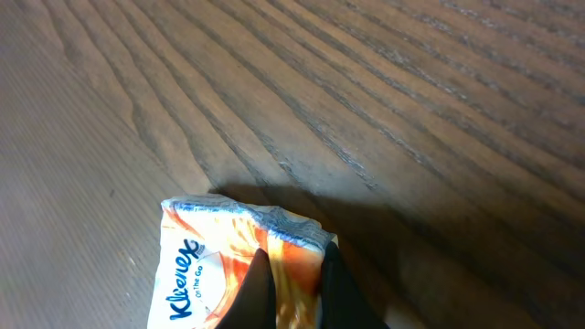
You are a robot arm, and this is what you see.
* **depth of the tissue pack at 228,269:** 11.1 cm.
* **depth of the spot at 303,104:** 10.9 cm.
* **depth of the spot at 537,42:** 8.0 cm.
* **depth of the spot at 577,121:** 7.6 cm.
